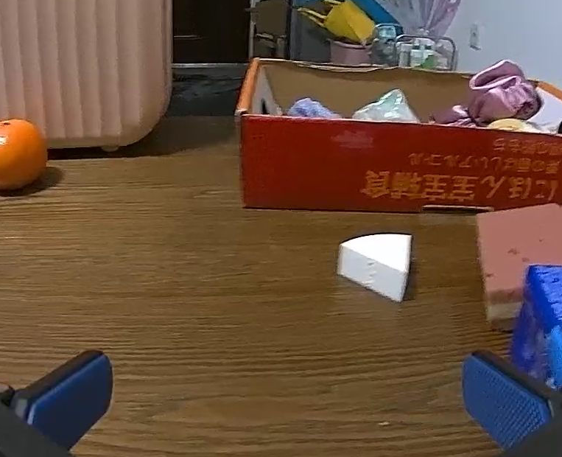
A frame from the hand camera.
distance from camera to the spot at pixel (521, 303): 23.8cm
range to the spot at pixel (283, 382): 23.9cm
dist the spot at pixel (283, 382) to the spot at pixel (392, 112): 29.0cm
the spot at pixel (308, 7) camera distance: 269.7cm
